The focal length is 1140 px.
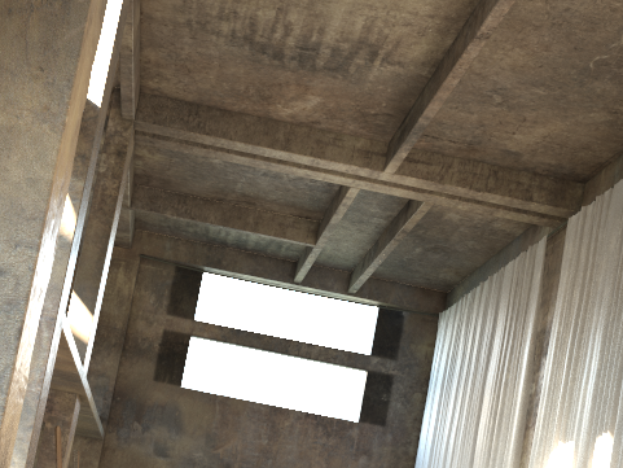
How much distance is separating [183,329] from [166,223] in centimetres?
284

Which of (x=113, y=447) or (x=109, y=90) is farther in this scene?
(x=113, y=447)

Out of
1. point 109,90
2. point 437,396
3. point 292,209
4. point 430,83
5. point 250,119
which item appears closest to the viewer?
point 109,90

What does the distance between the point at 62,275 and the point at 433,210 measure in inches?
514

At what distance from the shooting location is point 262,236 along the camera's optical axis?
85.8 ft

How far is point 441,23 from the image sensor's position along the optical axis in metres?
16.7

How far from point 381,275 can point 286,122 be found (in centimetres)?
953

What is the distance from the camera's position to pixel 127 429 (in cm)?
2839

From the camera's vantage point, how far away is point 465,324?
88.1 feet

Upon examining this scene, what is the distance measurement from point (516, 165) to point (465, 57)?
5250 mm

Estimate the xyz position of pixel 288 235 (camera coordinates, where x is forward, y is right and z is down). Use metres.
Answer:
(26.09, -0.53, 0.04)

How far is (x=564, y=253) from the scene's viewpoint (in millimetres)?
21104

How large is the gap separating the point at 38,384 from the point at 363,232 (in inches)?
598

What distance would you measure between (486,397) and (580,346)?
490 centimetres

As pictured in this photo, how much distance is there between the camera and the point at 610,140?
1954 cm

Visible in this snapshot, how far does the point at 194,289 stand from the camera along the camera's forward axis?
29.6m

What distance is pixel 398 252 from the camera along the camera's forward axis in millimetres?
27499

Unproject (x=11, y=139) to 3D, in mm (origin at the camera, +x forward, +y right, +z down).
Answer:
(5574, -1461, -462)

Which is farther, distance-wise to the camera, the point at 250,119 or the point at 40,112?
the point at 250,119

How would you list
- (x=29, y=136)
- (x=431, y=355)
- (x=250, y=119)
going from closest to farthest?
(x=29, y=136), (x=250, y=119), (x=431, y=355)

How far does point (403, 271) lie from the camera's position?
29.0 m

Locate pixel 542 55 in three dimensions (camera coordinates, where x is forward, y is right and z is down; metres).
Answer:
(17.12, 3.21, -2.45)

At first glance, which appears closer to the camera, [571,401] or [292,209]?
[571,401]
